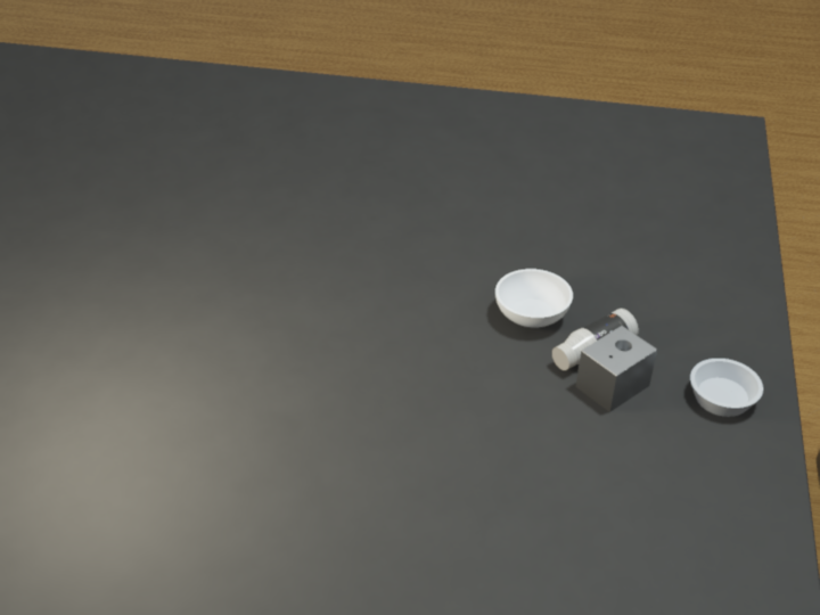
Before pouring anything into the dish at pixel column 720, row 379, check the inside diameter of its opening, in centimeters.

7.3

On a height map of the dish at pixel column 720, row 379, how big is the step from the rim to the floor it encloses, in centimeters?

2.0

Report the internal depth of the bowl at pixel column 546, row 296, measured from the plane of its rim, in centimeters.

3.3

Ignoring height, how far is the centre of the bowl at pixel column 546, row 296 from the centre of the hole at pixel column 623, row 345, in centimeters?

15.4

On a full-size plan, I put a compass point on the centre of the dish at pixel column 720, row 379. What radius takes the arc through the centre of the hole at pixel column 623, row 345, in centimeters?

12.3

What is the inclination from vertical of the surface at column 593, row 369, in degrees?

0

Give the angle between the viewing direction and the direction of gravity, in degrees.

50

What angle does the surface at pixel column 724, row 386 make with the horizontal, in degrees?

0

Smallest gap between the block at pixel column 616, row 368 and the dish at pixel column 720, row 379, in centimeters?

4.4

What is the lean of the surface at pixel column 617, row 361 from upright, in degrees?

89

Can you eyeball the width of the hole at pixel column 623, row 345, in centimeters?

2.0

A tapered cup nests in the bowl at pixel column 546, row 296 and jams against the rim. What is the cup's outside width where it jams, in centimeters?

9.2

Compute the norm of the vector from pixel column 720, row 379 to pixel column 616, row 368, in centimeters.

15.3

